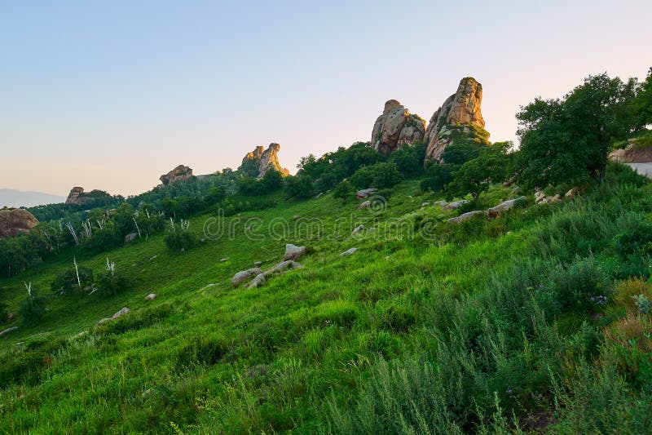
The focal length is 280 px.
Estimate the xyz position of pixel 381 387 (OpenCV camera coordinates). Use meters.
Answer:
(0.71, 2.17, 3.54)

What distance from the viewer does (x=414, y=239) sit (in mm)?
15102

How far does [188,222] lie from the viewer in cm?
6575

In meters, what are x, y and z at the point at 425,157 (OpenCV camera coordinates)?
(27.30, -16.40, 76.31)

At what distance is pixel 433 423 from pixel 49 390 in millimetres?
8931

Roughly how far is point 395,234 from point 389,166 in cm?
4653

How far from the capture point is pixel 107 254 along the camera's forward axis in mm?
60219

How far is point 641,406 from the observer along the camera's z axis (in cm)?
203

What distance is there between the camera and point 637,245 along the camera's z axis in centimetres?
582

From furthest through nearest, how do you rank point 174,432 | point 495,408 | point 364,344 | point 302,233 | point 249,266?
point 302,233
point 249,266
point 364,344
point 174,432
point 495,408

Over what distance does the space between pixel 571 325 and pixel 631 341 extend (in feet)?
4.73

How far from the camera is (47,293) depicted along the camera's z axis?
41.6 metres

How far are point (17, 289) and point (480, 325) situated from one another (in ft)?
235

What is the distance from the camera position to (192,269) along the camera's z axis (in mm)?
38375

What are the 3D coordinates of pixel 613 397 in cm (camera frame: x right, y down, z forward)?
(224, 140, 216)

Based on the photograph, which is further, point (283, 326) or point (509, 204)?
point (509, 204)

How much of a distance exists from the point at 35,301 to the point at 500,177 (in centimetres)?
5408

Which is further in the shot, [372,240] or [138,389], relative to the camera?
[372,240]

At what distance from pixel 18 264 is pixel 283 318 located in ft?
268

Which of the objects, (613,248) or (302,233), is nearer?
(613,248)

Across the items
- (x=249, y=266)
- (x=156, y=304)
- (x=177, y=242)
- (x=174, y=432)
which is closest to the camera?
(x=174, y=432)

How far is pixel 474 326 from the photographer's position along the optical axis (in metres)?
4.48

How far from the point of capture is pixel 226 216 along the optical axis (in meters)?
70.1
